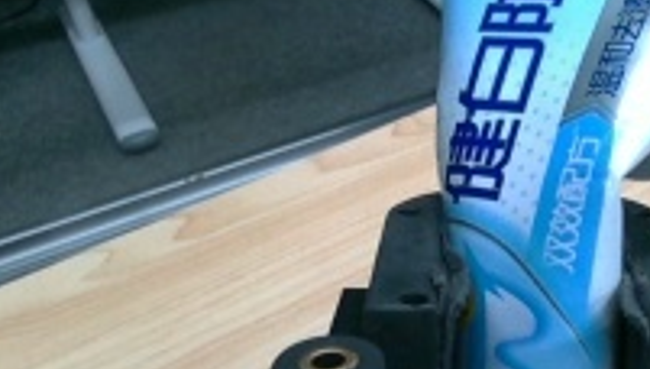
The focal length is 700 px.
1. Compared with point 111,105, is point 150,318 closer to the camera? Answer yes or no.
Yes
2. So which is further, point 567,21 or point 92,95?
Point 92,95
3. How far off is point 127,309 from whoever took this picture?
About 30.3 centimetres
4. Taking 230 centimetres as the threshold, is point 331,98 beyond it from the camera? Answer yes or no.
No
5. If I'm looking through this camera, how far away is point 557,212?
About 8.2 centimetres
